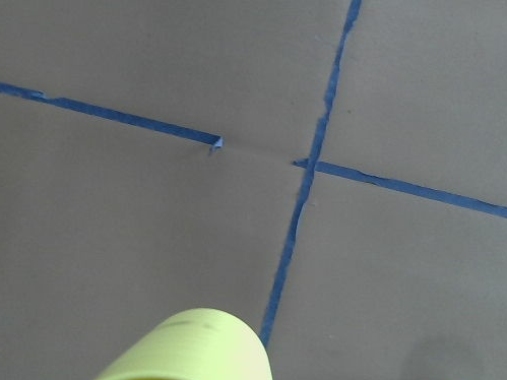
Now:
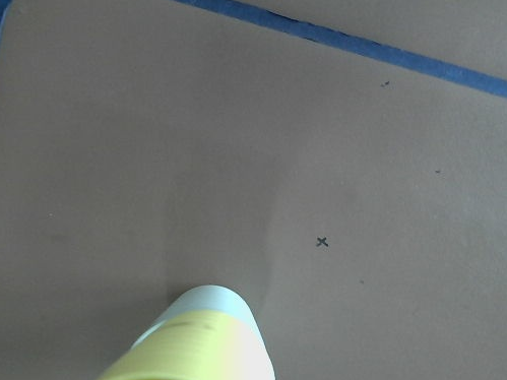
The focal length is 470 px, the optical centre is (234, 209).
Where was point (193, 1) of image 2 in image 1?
[428, 195]
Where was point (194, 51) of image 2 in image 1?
[429, 227]
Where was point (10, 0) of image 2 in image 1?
[307, 197]
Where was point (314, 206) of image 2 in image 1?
out of view
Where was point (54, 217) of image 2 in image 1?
[333, 338]
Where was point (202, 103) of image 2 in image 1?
[435, 260]
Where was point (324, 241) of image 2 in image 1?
out of view
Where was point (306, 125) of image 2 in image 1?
[505, 272]
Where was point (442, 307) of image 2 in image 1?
out of view
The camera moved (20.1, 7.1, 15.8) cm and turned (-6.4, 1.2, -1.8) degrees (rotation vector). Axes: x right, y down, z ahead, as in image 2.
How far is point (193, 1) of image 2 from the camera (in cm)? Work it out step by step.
Match in image 1: (428, 195)
Lens distortion: small
Without the rotation = (428, 195) rotated by (6.4, -1.2, 1.8) degrees = (419, 148)
Parallax in x = 419 - 193 = 226 px
Pixels from centre = 419 - 234 = 185 px
Depth = (focal length * move right - pixels from centre * move ahead) / parallax = (470 * 20.1 - 185 * 15.8) / 226 = (9447 - 2923) / 226 = 6524 / 226 = 28.9 cm
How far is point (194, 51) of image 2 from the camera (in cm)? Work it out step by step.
Match in image 1: (429, 227)
Lens distortion: small
Without the rotation = (429, 227) rotated by (6.4, -1.2, 1.8) degrees = (418, 180)
Parallax in x = 418 - 194 = 224 px
Pixels from centre = 418 - 234 = 184 px
Depth = (focal length * move right - pixels from centre * move ahead) / parallax = (470 * 20.1 - 184 * 15.8) / 224 = (9447 - 2907.2) / 224 = 6539.8 / 224 = 29.2 cm
